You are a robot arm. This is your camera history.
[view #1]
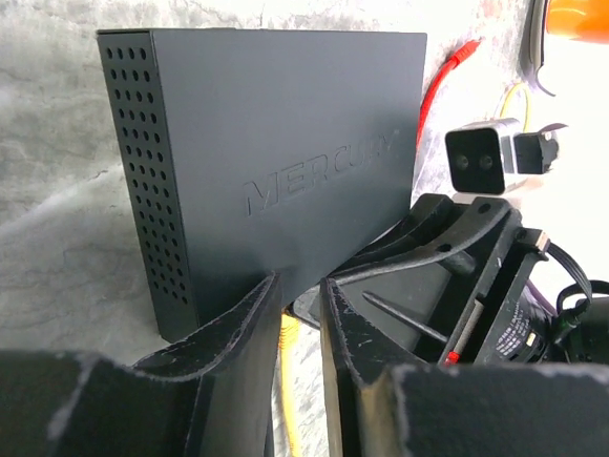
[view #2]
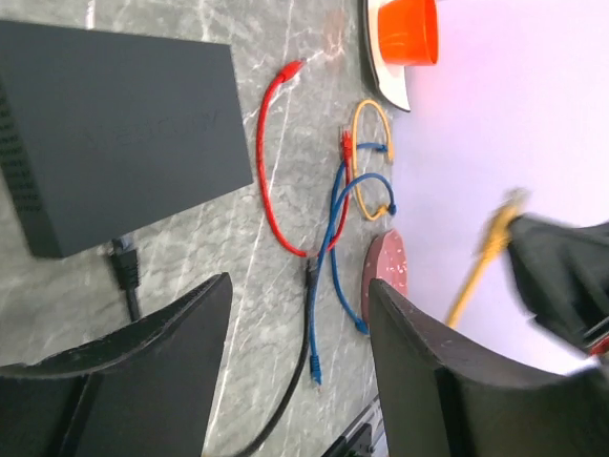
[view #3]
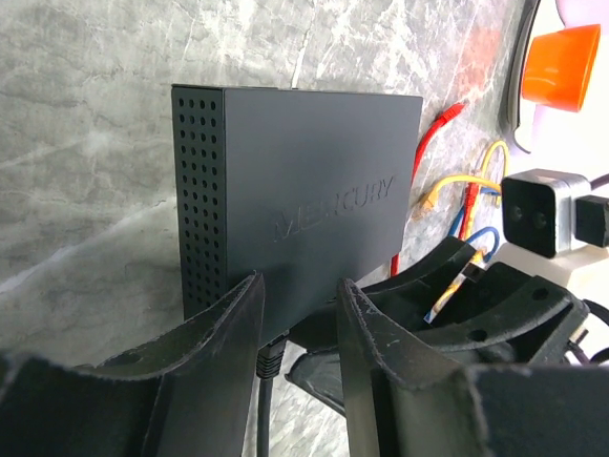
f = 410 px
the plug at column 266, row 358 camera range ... 0.192m
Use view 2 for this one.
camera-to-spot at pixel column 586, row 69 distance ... 0.647m
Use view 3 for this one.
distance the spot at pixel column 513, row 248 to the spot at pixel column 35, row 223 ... 0.229m
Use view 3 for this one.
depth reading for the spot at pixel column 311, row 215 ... 0.174m
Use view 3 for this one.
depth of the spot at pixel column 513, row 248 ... 0.233m
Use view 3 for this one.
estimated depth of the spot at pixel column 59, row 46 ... 0.106m
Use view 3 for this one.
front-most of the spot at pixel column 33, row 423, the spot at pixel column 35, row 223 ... the spot at pixel column 33, row 423
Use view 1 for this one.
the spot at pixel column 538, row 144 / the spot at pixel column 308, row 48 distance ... 0.159m
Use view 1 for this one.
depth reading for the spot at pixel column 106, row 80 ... 0.110m
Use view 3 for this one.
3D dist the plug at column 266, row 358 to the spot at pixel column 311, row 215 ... 0.072m
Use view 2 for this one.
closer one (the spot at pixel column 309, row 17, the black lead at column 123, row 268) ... the black lead at column 123, row 268
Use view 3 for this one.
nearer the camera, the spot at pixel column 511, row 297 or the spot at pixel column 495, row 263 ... the spot at pixel column 511, row 297
